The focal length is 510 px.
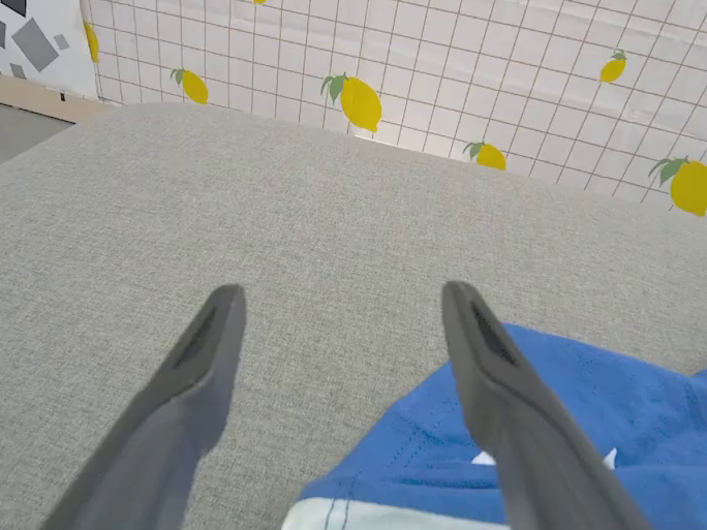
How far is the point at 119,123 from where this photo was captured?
0.411 metres

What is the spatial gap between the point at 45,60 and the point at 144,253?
1023 mm

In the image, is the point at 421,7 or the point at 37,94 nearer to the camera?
the point at 421,7

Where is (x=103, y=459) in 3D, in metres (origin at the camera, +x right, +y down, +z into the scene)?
(-0.034, 0.026, 0.066)

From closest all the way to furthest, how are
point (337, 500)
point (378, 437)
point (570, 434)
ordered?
point (570, 434), point (337, 500), point (378, 437)

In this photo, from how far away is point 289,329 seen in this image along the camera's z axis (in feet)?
0.772

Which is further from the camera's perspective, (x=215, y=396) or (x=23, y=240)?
(x=23, y=240)

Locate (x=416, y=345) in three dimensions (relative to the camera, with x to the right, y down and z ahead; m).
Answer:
(0.029, 0.037, 0.237)

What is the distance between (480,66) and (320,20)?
0.907 feet

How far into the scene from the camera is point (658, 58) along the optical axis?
30.26 inches

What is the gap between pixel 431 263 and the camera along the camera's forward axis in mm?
289

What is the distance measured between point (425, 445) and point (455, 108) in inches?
30.75

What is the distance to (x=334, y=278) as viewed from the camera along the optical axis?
0.268 meters

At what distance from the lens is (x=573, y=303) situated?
0.914 ft

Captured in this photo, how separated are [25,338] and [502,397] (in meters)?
0.214

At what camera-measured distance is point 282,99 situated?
94.8cm

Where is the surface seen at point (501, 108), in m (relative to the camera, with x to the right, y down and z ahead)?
(0.249, -0.265, 0.865)

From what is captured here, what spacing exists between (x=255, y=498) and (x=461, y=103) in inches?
32.09

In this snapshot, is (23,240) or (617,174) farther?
(617,174)

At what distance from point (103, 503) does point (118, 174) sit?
313mm

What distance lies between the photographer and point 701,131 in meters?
0.810

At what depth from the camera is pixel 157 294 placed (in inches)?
9.51

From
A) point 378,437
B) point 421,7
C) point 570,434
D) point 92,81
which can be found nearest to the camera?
point 570,434
